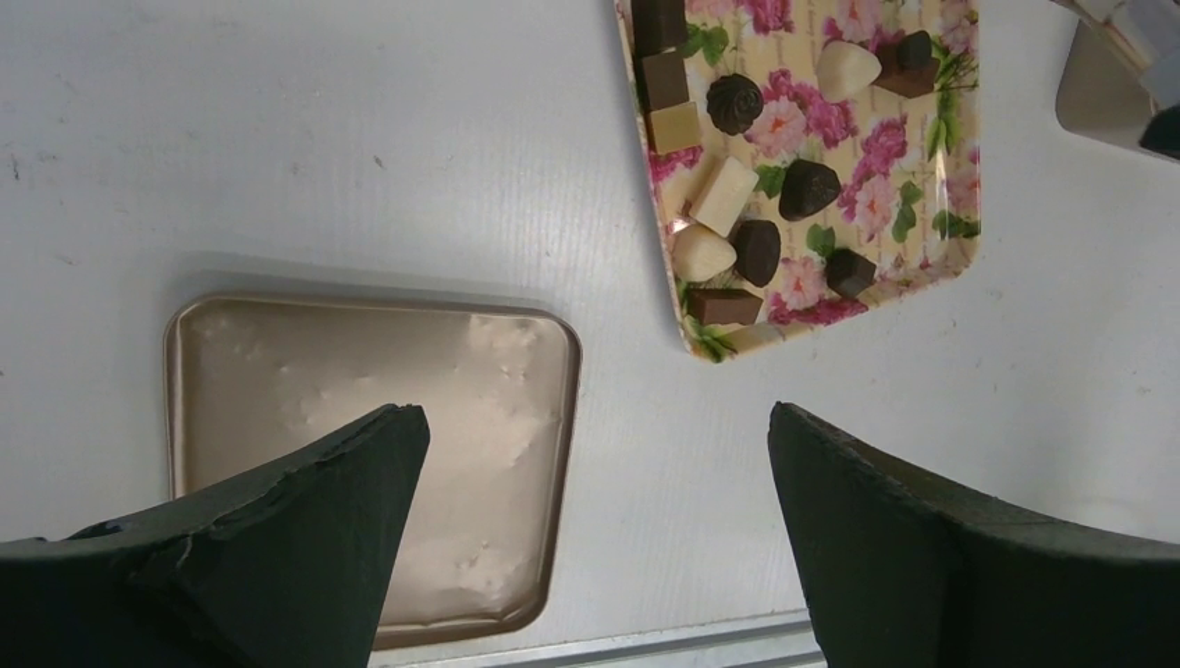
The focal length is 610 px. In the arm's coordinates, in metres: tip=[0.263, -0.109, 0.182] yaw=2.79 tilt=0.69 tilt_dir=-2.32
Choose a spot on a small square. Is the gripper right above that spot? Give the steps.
Small square: pixel (674, 124)
Going straight down, the gripper lands at: (494, 298)
Gap right in the picture ≈ 0.086 m
Gap up in the picture ≈ 0.084 m
Picture right, in the arm's axes = (cos(yaw), sin(yaw)) = (cos(2.79), sin(2.79)) = (-0.939, 0.344)
Picture up, in the arm's axes = (-sin(yaw), cos(yaw)) = (-0.344, -0.939)
Move = gap right * picture right + gap up * picture up = 0.086 * (-0.939, 0.344) + 0.084 * (-0.344, -0.939) = (-0.110, -0.049) m
Goal = tip + move = (0.263, -0.109) + (-0.110, -0.049) = (0.153, -0.158) m
Length of the move = sqrt((-0.110)^2 + (-0.049)^2) = 0.120 m
Lined up (within 0.02 m)? 0.120 >= 0.02, so no
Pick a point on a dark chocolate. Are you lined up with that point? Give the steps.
Dark chocolate: pixel (735, 93)
Going straight down, the gripper lands at: (494, 298)
Gap right in the picture ≈ 0.119 m
Gap up in the picture ≈ 0.099 m
Picture right, in the arm's axes = (cos(yaw), sin(yaw)) = (cos(2.79), sin(2.79)) = (-0.939, 0.344)
Picture up, in the arm's axes = (-sin(yaw), cos(yaw)) = (-0.344, -0.939)
Move = gap right * picture right + gap up * picture up = 0.119 * (-0.939, 0.344) + 0.099 * (-0.344, -0.939) = (-0.146, -0.052) m
Goal = tip + move = (0.263, -0.109) + (-0.146, -0.052) = (0.117, -0.161) m
Length of the move = sqrt((-0.146)^2 + (-0.052)^2) = 0.155 m
Lined up (within 0.02 m)? 0.155 >= 0.02, so no
